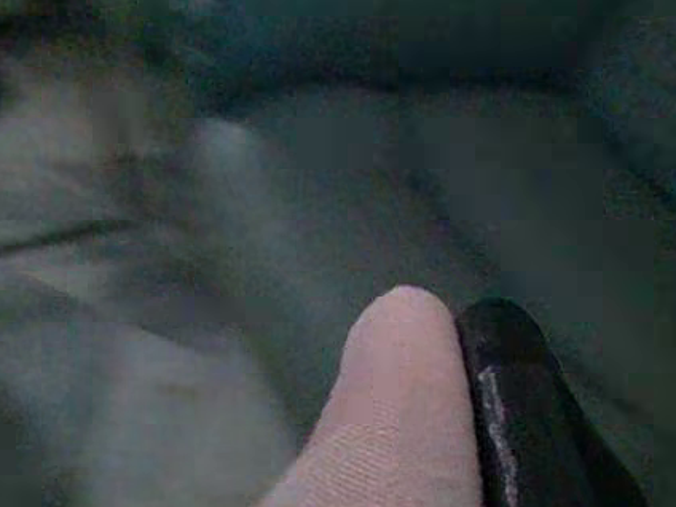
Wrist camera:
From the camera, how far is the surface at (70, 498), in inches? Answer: I'd estimate 33.2 in.
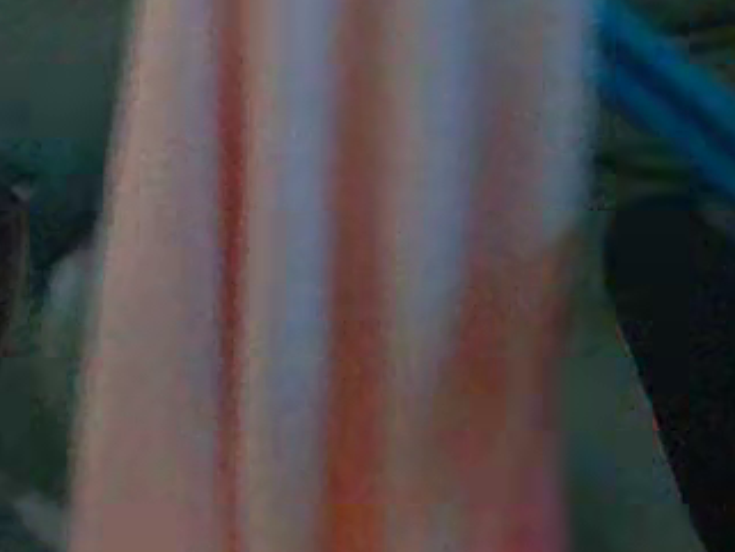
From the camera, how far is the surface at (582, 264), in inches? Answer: I'd estimate 3.9 in.
